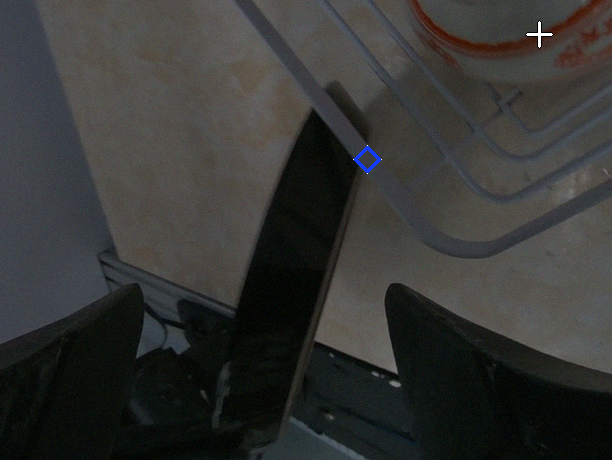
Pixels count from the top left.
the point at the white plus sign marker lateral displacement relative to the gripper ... right: 9.3 cm
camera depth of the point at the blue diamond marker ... 14.8 cm
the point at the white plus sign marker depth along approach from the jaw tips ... 5.8 cm
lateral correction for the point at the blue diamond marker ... right
